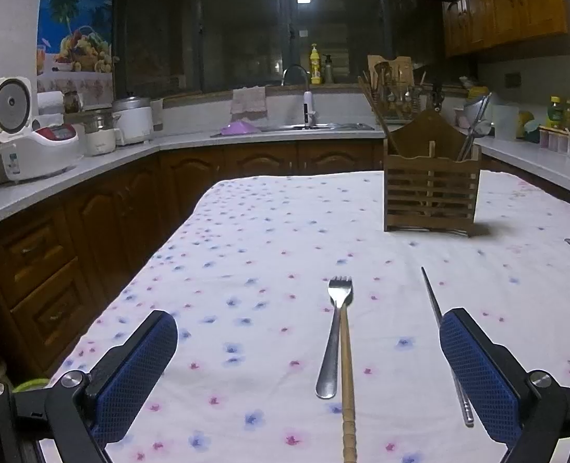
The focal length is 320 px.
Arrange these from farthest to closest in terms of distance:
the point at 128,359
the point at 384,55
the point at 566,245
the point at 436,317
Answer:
1. the point at 384,55
2. the point at 566,245
3. the point at 436,317
4. the point at 128,359

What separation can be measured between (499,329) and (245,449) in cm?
23.7

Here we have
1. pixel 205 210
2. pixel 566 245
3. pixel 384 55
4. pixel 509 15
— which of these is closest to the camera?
pixel 566 245

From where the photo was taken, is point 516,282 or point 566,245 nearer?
point 516,282

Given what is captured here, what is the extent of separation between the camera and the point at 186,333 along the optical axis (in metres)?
0.281

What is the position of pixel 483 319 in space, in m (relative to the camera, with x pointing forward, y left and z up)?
(0.256, -0.186, -0.086)

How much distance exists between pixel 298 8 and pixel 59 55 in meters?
1.585

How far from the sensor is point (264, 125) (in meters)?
1.941

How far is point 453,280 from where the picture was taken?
1.070ft

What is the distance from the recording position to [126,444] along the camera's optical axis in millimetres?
164

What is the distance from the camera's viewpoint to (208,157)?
1507 mm

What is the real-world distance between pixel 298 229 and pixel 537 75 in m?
1.621

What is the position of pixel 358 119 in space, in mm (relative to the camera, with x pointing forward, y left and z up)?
(1851, -441, 686)

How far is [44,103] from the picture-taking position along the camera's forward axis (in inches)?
48.34

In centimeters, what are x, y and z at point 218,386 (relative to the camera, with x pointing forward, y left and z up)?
(22.0, 5.1, -11.7)

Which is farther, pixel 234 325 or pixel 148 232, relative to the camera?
pixel 148 232

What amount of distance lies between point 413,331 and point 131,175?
135.3 cm

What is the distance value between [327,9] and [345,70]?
0.467 meters

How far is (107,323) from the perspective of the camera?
0.292 m

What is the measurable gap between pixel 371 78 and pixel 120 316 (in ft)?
5.868

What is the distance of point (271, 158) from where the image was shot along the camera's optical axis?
1481mm

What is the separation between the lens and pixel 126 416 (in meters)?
0.070

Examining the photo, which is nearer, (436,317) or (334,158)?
(436,317)
